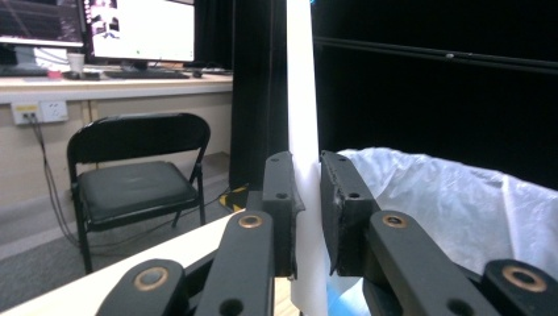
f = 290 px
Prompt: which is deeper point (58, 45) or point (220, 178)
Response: Point (220, 178)

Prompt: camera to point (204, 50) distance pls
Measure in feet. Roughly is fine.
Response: 7 ft

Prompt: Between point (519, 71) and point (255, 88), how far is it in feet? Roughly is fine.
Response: 4 ft

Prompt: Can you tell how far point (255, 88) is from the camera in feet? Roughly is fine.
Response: 5 ft

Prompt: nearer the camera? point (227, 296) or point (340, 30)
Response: Point (227, 296)

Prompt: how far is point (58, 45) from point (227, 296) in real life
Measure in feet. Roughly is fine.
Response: 6 ft

